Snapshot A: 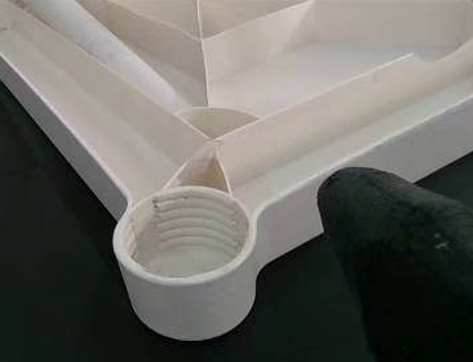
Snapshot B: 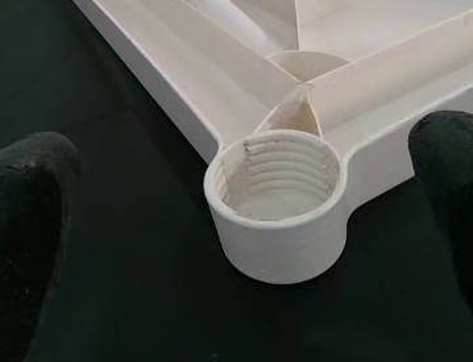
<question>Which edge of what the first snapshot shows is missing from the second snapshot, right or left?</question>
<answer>right</answer>
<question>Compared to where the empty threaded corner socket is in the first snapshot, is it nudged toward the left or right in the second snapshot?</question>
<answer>right</answer>
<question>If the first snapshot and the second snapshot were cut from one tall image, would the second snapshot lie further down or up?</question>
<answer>down</answer>
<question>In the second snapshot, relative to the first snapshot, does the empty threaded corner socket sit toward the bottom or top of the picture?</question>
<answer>top</answer>
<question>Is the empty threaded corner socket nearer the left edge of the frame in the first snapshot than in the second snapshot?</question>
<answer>yes</answer>
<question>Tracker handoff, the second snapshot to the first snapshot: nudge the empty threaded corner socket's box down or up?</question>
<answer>down</answer>
